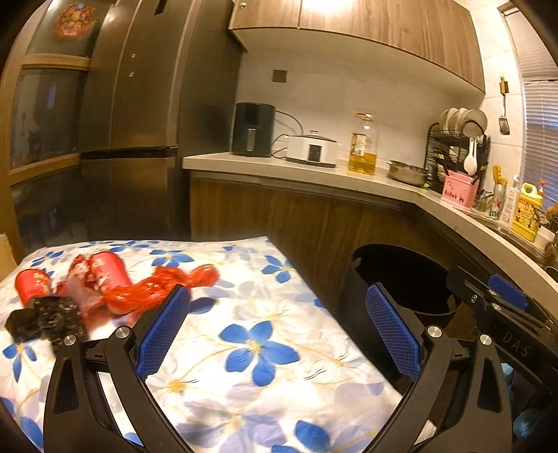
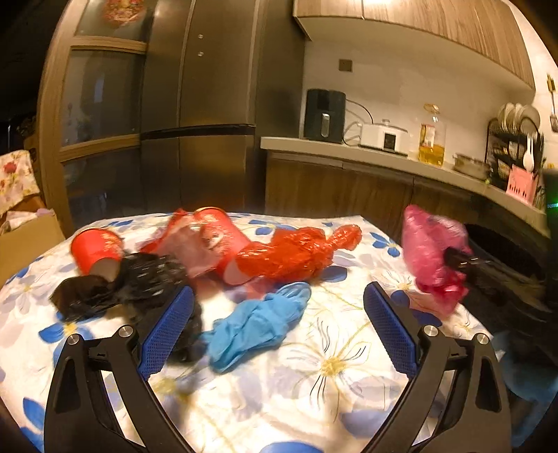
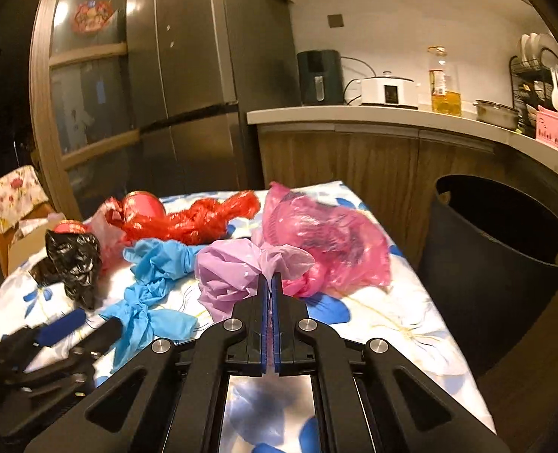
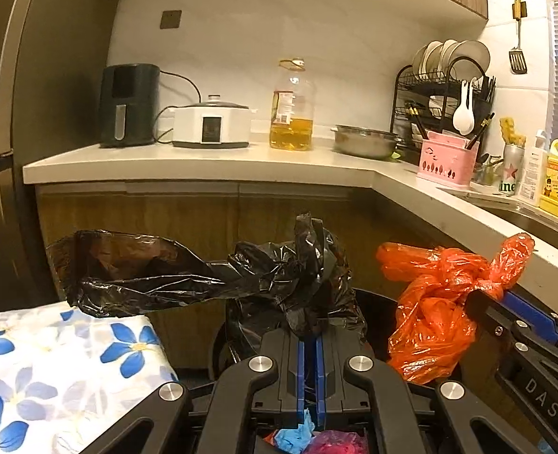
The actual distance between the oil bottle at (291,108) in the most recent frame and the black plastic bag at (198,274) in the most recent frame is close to 96 centimetres.
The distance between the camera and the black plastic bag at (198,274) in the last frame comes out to 12 centimetres.
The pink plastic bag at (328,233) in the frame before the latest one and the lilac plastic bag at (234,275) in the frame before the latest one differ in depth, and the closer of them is the lilac plastic bag.
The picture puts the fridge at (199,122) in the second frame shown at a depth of 79 centimetres.
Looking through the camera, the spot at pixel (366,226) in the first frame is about 84 centimetres away.
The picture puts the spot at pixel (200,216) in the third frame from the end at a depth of 24 centimetres.
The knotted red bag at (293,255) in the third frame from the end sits 22 centimetres from the camera.
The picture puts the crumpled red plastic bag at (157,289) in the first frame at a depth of 24 centimetres.
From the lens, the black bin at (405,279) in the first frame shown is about 42 centimetres away.
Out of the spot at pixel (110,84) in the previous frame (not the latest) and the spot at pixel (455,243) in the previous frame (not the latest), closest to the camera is the spot at pixel (455,243) in the previous frame (not the latest).
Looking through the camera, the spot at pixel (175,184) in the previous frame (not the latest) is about 108 centimetres away.
